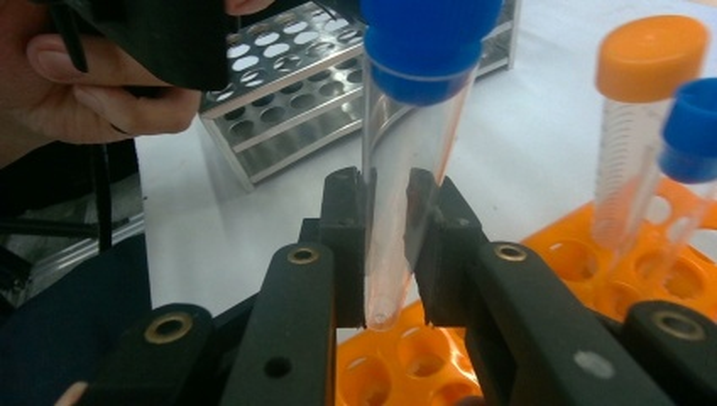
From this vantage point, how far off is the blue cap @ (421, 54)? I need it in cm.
4.8 centimeters

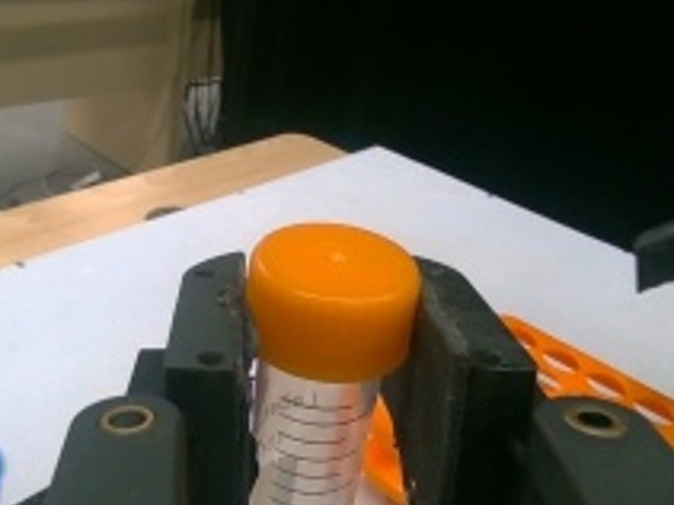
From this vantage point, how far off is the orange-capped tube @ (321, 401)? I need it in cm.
9.6 centimeters

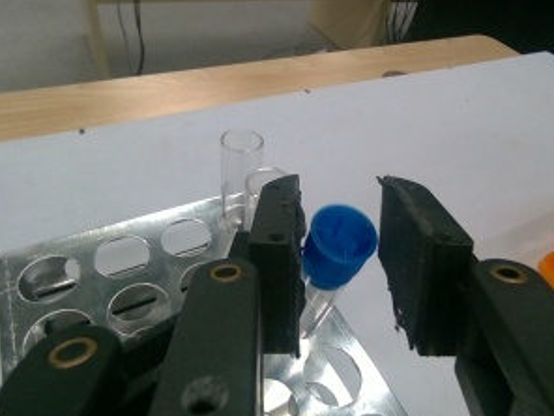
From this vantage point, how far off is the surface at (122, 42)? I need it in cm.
147.4 centimeters

